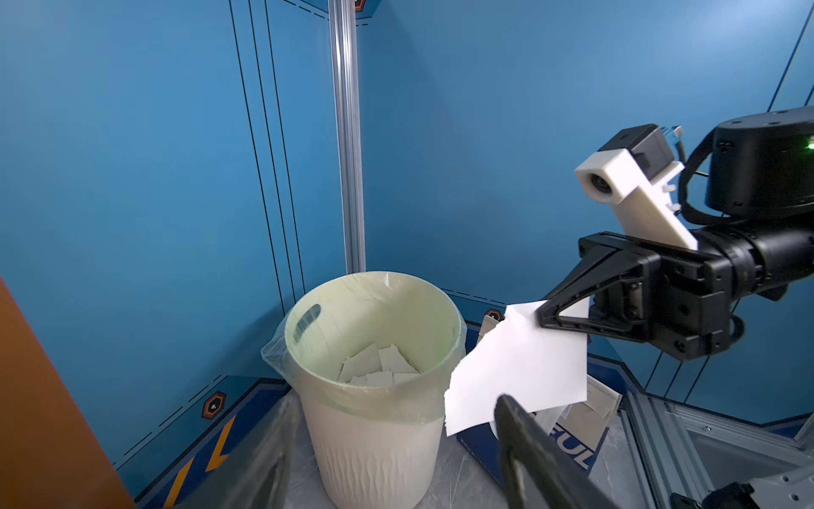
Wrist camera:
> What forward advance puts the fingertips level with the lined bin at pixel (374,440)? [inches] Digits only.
6.2
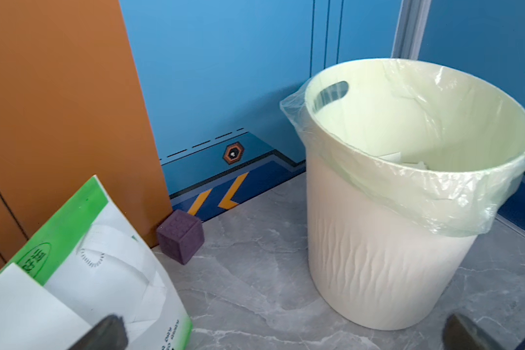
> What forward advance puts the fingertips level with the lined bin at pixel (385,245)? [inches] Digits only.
8.7
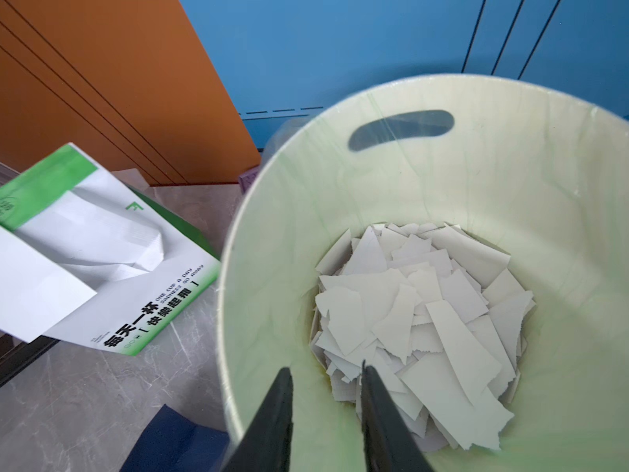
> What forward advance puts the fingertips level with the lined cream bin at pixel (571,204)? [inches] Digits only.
4.9
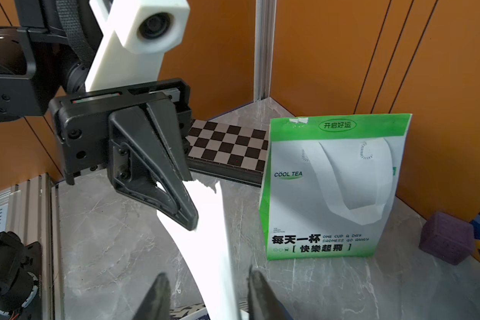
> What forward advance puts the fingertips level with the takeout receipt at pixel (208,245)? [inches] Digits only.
1.3
